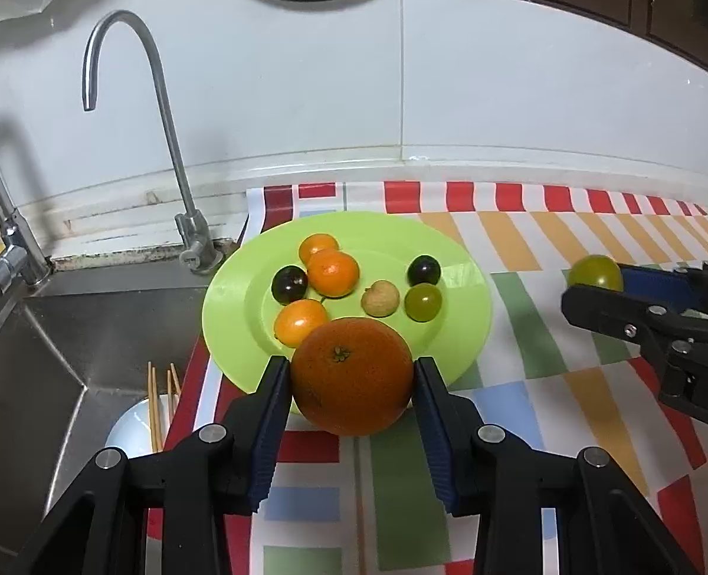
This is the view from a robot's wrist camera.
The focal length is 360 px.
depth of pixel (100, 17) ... 24 cm
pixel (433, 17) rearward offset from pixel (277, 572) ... 15 cm
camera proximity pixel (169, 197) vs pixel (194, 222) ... pixel (194, 222)
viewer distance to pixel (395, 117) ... 37 cm
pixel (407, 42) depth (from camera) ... 31 cm
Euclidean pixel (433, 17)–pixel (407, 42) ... 4 cm
